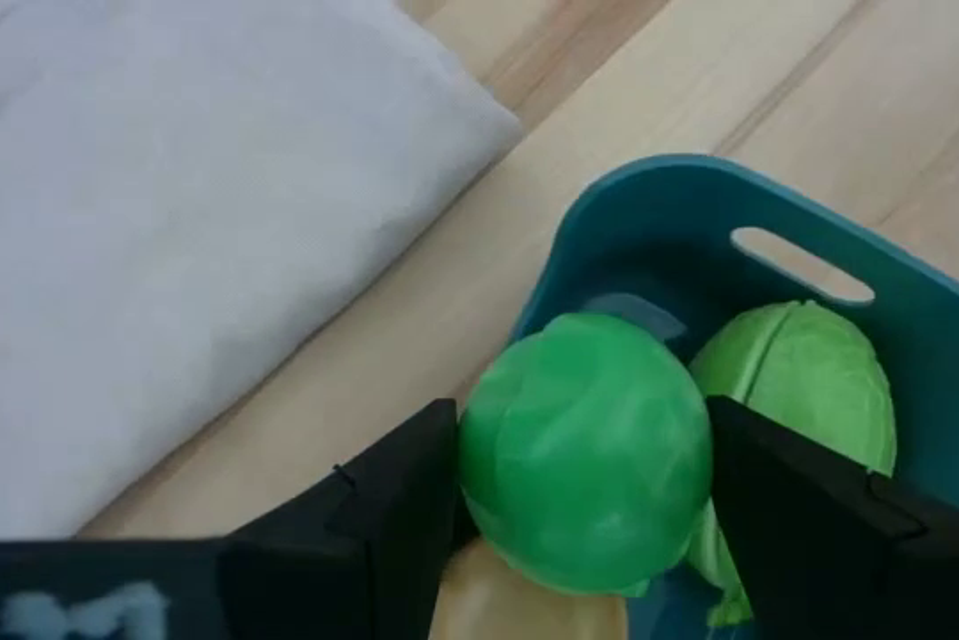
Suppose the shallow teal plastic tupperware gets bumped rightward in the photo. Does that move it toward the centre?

No.

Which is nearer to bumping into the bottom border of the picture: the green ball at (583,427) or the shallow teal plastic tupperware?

The green ball.

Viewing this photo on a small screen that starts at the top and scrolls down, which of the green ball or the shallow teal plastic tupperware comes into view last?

The green ball.

